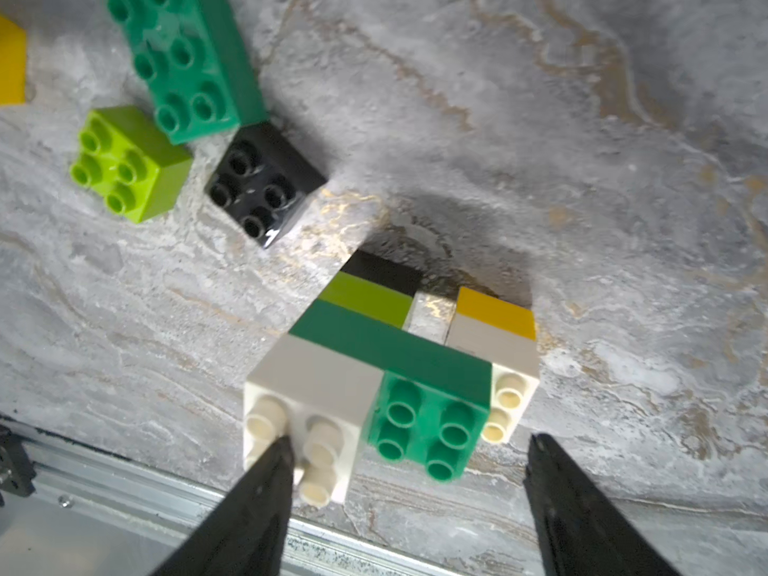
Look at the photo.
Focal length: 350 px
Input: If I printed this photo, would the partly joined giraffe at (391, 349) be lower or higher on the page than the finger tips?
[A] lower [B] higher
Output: B
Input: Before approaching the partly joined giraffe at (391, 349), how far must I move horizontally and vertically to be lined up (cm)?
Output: 0.8 cm to the left and 1.5 cm up.
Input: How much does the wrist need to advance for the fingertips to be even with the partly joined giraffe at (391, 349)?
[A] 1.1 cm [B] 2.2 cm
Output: B
